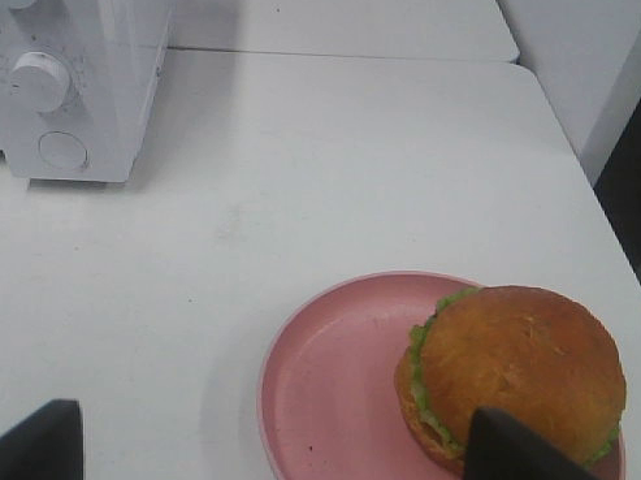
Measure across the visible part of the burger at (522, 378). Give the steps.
Actual span ≈ 11.7 cm
Edges: (395, 383), (623, 375)
Span in the image = √((623 - 395)² + (383 - 375)²) = 228 px
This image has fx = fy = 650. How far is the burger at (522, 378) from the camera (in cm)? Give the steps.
Depth = focal length × actual span / span in the image = 650 × 11.7 / 228 = 33.4 cm
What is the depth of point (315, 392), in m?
0.400
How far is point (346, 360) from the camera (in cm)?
41.7
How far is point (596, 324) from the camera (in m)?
0.334
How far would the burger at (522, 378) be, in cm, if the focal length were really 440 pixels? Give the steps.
Depth = focal length × actual span / span in the image = 440 × 11.7 / 228 = 22.6 cm
